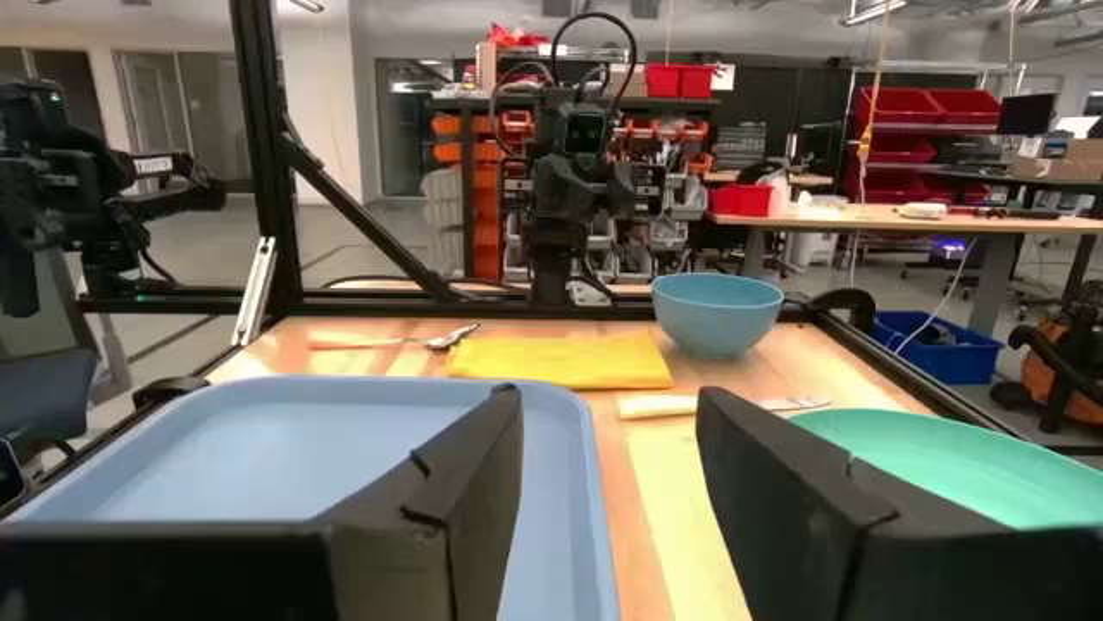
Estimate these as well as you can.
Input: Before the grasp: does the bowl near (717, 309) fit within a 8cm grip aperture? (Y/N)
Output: N
